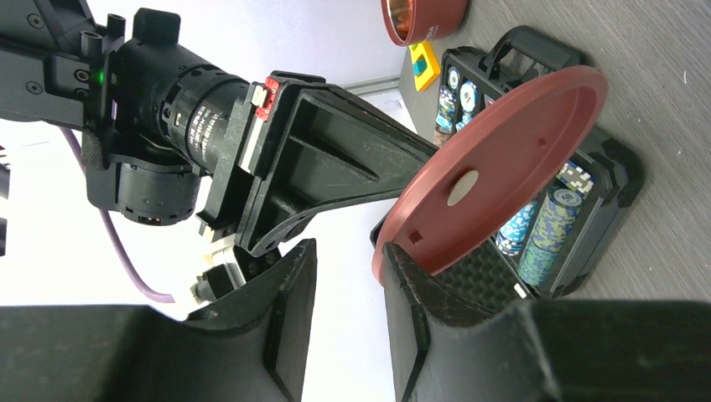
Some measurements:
How far ahead, along the approach direction, is the lid @ (487, 172) from the gripper fingers? Answer: 39 millimeters
